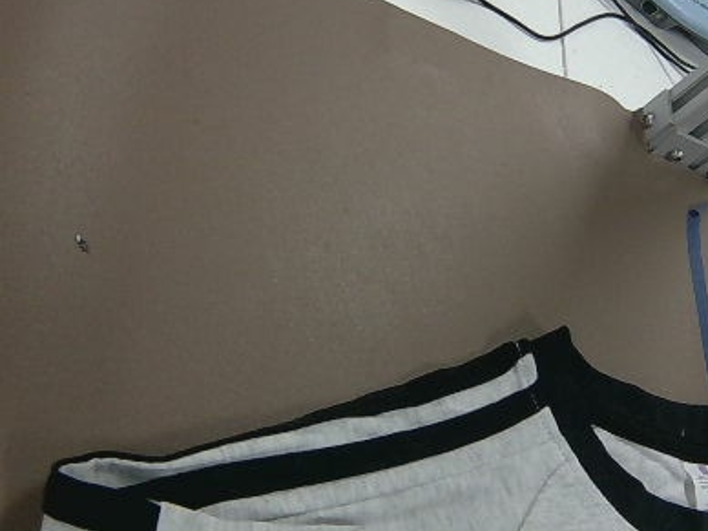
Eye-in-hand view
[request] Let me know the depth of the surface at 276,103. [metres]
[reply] About 0.371 metres.
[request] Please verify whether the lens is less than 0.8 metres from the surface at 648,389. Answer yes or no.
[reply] yes
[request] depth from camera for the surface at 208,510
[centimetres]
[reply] The depth is 28.3 centimetres.
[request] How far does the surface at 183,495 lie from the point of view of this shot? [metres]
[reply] Roughly 0.280 metres.
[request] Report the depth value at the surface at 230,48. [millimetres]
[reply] It's about 373 millimetres away.
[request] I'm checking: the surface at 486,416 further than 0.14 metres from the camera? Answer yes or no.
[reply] yes
